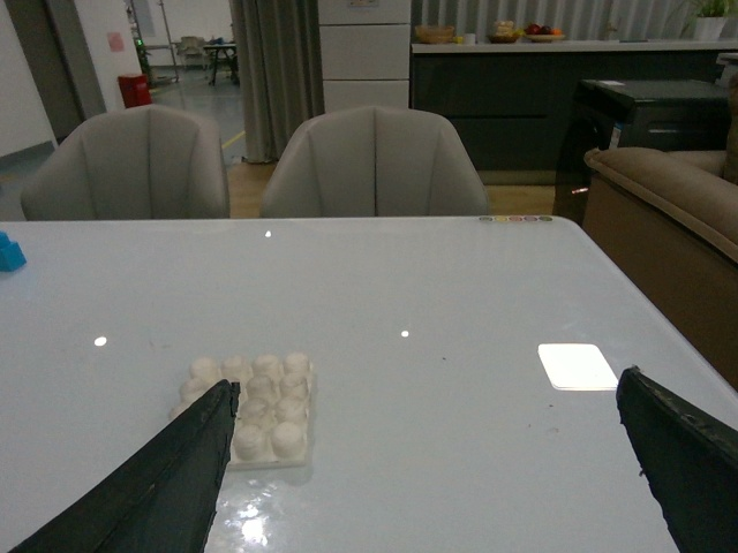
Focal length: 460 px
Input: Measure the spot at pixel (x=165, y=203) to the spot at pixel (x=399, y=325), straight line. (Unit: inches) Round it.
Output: 30
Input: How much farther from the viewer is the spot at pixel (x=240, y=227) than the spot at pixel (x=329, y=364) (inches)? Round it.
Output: 14
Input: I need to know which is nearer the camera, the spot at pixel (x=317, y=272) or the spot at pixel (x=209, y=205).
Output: spot at pixel (x=317, y=272)
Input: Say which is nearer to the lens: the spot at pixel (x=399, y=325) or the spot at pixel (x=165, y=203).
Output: spot at pixel (x=399, y=325)
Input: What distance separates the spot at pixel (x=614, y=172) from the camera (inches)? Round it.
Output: 59
